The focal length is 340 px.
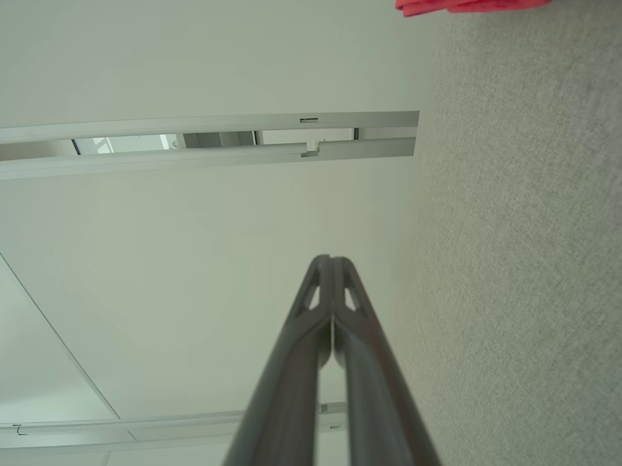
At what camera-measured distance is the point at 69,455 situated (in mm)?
1193

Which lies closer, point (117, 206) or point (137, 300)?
point (117, 206)

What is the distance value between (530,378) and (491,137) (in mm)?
150

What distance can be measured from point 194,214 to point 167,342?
43.6 cm

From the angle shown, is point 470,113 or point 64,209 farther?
point 64,209

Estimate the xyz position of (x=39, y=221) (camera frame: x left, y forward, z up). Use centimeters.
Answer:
(60.1, 76.6, 2.5)

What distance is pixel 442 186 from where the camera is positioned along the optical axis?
304mm

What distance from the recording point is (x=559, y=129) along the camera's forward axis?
6.33 inches

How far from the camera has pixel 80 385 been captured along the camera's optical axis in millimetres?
1068

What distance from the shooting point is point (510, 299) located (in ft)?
0.68

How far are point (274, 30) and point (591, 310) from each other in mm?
628

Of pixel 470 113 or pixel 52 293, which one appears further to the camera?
pixel 52 293

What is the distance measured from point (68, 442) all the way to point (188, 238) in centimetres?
102.5

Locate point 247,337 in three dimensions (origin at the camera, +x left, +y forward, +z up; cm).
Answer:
(18.3, 99.8, -30.2)

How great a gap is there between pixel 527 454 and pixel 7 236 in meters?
1.01

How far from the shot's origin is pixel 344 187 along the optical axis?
767 mm

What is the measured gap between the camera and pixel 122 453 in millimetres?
1195

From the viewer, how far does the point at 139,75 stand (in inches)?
25.32

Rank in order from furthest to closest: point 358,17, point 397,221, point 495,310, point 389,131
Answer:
point 397,221
point 389,131
point 358,17
point 495,310

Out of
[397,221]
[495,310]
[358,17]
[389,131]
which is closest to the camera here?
[495,310]

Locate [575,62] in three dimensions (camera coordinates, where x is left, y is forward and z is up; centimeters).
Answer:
(-12.0, 14.9, 7.8)

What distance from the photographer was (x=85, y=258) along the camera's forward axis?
0.82 meters

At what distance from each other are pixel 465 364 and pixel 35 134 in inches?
33.11
